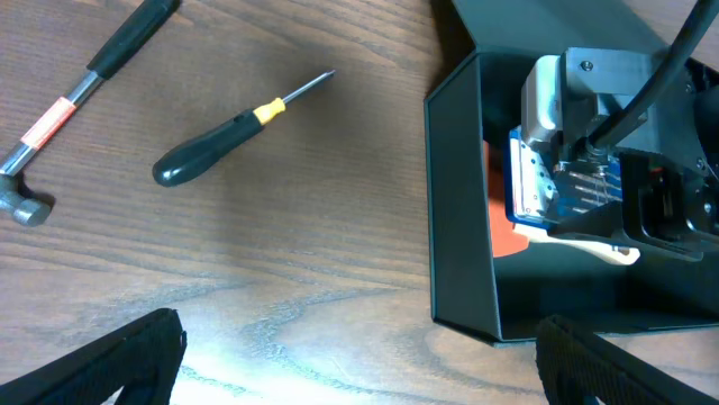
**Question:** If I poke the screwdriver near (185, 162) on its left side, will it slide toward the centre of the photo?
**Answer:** yes

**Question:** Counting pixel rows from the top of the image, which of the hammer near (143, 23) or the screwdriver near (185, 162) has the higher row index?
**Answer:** the screwdriver

